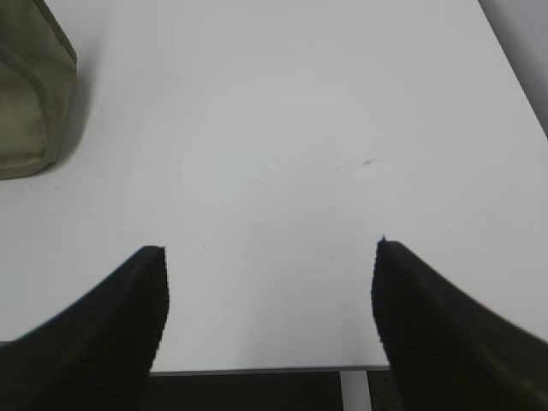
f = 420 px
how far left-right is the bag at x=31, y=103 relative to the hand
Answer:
For the bag at x=31, y=103: 8.1 inches to the left.
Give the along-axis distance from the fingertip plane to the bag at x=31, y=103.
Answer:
Something like 10.8 inches.
